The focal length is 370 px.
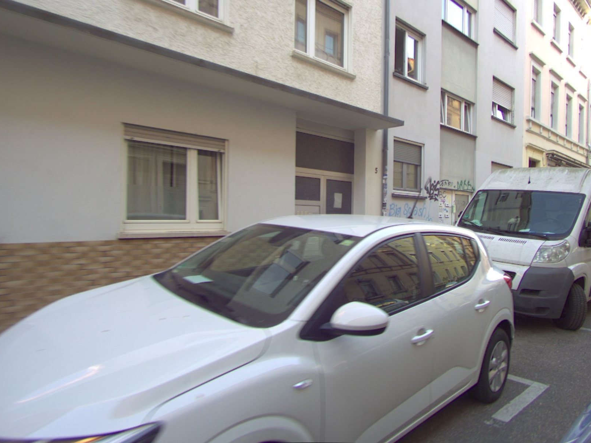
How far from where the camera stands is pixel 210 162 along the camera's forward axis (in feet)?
19.4

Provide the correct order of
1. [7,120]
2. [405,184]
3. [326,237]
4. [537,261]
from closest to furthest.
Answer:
[326,237], [7,120], [537,261], [405,184]

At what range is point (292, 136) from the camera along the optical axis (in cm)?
643

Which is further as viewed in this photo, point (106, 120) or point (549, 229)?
point (549, 229)

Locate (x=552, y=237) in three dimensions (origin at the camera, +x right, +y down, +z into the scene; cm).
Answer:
(382, 23, 529)

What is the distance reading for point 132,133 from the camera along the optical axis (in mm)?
4904

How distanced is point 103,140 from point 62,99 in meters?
0.58

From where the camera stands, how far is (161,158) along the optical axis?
5.43m

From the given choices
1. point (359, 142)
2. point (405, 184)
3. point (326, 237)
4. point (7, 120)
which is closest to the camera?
point (326, 237)

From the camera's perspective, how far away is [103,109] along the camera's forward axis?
4629 mm

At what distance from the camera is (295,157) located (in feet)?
21.5

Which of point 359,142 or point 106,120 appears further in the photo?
point 359,142

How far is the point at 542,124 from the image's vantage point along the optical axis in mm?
13927

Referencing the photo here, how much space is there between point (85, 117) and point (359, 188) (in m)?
5.15

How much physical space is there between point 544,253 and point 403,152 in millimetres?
4082

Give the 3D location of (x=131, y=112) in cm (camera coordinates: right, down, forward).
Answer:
(-213, -137, 484)

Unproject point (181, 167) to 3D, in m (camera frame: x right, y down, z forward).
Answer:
(-1.71, -0.79, 5.60)

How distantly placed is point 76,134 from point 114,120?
1.58 ft

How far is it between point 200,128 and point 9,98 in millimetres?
2153

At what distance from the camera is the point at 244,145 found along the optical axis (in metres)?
5.86

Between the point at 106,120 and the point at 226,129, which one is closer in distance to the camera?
the point at 106,120

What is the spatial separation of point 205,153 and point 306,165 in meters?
2.01

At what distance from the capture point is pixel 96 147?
4606 millimetres
